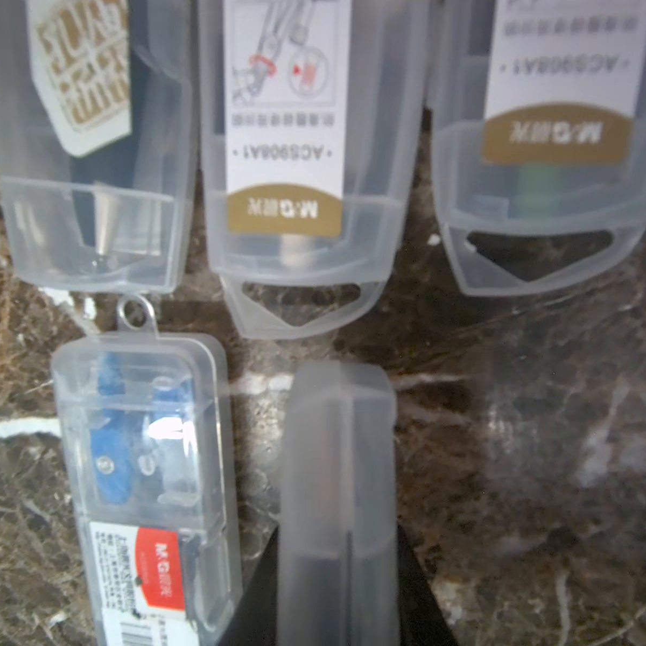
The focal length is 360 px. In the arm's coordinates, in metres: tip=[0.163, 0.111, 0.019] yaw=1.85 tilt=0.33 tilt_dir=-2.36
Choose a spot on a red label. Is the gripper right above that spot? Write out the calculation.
Red label: at (160, 569)
Going straight down, the gripper lands at: (342, 508)
Error right in the image ≈ -0.048 m
Error up in the image ≈ -0.011 m
Image right, in the arm's axes = (cos(yaw), sin(yaw)) = (cos(1.85), sin(1.85)) = (-0.276, 0.961)
Image up, in the arm's axes = (-sin(yaw), cos(yaw)) = (-0.961, -0.276)
Move = error right × image right + error up × image up = -0.048 × (-0.276, 0.961) + (-0.011) × (-0.961, -0.276) = (0.024, -0.043) m
Target = tip + move = (0.163, 0.111) + (0.024, -0.043) = (0.187, 0.068) m
Length of the move = √(0.024² + (-0.043)²) = 0.049 m
Lined up (within 0.02 m)? 0.049 ≥ 0.02, so no
